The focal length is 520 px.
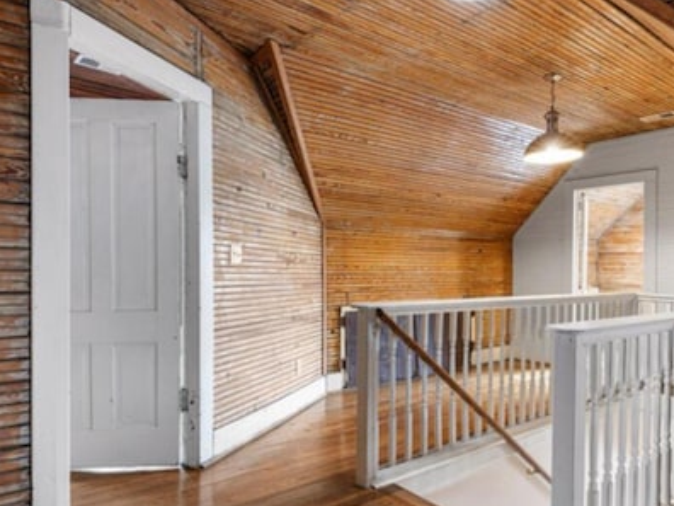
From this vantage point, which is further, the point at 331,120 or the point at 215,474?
the point at 331,120

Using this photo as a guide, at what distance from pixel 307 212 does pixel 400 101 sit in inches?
47.4

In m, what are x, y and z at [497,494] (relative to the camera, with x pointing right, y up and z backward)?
(1.00, -1.49, -3.11)

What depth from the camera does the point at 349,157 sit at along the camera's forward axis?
14.0ft

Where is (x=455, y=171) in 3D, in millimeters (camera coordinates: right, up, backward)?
(1145, 779, -4976)

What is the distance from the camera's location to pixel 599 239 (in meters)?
7.18

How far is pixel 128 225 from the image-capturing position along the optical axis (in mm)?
3030

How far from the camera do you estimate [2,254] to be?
6.82 ft

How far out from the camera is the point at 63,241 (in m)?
2.20

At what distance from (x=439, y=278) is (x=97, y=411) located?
148 inches

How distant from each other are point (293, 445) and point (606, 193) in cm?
509

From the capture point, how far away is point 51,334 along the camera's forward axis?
2154 mm

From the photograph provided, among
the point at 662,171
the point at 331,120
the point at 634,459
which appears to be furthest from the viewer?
the point at 662,171

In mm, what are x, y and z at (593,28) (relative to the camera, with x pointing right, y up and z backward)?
(1482, 1292, -2971)

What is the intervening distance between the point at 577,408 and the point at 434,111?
2.97 m

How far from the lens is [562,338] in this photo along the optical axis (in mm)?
1760

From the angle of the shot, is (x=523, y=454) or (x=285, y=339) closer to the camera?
(x=523, y=454)

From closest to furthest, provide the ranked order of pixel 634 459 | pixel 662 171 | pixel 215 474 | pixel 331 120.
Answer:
1. pixel 634 459
2. pixel 215 474
3. pixel 331 120
4. pixel 662 171

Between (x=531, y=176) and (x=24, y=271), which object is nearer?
(x=24, y=271)

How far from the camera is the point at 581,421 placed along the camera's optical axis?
1751 mm

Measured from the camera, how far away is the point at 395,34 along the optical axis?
316 cm

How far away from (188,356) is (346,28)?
2.10 metres

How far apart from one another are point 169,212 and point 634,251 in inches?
248
